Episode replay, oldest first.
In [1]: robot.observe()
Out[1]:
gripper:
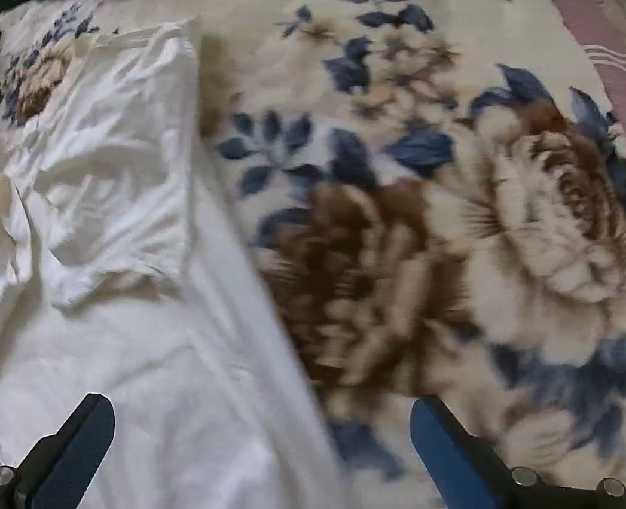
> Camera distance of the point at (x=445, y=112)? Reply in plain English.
The point at (x=445, y=112) sits about 9.4 inches away.
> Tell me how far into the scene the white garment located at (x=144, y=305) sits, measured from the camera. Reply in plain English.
Its depth is about 10.6 inches.
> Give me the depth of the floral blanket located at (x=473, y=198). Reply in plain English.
Its depth is about 8.9 inches.
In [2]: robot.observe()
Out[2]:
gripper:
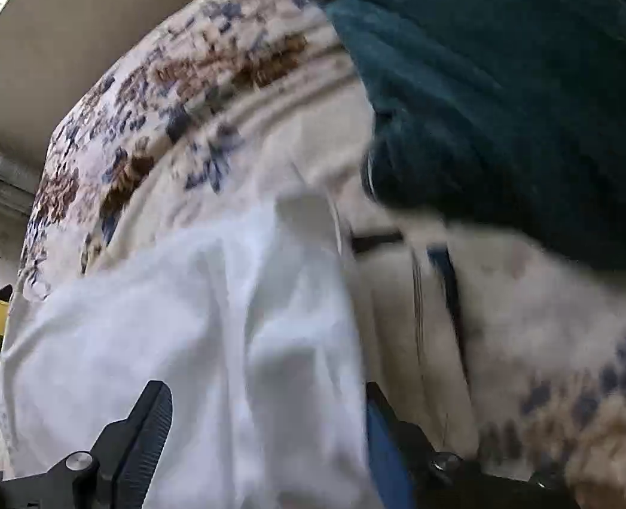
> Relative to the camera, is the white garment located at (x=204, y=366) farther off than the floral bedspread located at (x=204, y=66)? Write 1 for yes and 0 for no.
0
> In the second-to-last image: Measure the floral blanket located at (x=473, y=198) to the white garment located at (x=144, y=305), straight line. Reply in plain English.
Just about 10.1 inches.
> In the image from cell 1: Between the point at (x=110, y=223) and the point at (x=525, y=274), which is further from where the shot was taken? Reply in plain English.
The point at (x=110, y=223) is further away.
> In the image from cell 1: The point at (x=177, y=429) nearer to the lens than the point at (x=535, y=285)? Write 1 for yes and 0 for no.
0
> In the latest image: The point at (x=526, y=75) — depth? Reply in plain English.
Maybe 8.2 inches.
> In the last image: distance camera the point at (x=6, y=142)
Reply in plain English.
The depth is 51.8 inches.
